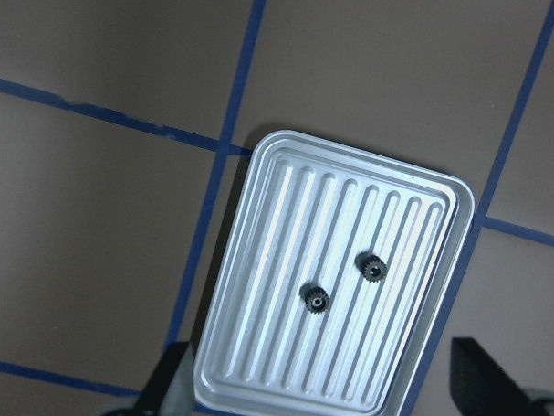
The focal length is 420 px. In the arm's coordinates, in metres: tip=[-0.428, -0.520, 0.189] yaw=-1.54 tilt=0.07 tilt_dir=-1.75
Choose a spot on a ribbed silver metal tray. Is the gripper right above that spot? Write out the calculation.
Ribbed silver metal tray: at (286, 206)
Where the gripper would land: (283, 232)
Error right in the image: about 0.003 m
Error up in the image: about 0.023 m
Image right, in the arm's axes = (cos(yaw), sin(yaw)) = (cos(-1.54), sin(-1.54)) = (0.031, -1.000)
Image up, in the arm's axes = (-sin(yaw), cos(yaw)) = (1.000, 0.031)
Move = error right * image right + error up * image up = 0.003 * (0.031, -1.000) + 0.023 * (1.000, 0.031) = (0.023, -0.002) m
Goal = tip + move = (-0.428, -0.520) + (0.023, -0.002) = (-0.405, -0.522) m
Length of the move = sqrt(0.023^2 + (-0.002)^2) = 0.023 m
Lined up (within 0.02 m)? 0.023 >= 0.02, so no
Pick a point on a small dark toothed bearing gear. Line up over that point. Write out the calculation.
Small dark toothed bearing gear: at (316, 300)
Where the gripper would land: (283, 232)
Error right in the image: about 0.027 m
Error up in the image: about -0.064 m
Image right, in the arm's axes = (cos(yaw), sin(yaw)) = (cos(-1.54), sin(-1.54)) = (0.031, -1.000)
Image up, in the arm's axes = (-sin(yaw), cos(yaw)) = (1.000, 0.031)
Move = error right * image right + error up * image up = 0.027 * (0.031, -1.000) + (-0.064) * (1.000, 0.031) = (-0.063, -0.029) m
Goal = tip + move = (-0.428, -0.520) + (-0.063, -0.029) = (-0.491, -0.549) m
Length of the move = sqrt((-0.063)^2 + (-0.029)^2) = 0.069 m
Already lined up (within 0.02 m)? 0.069 >= 0.02, so no
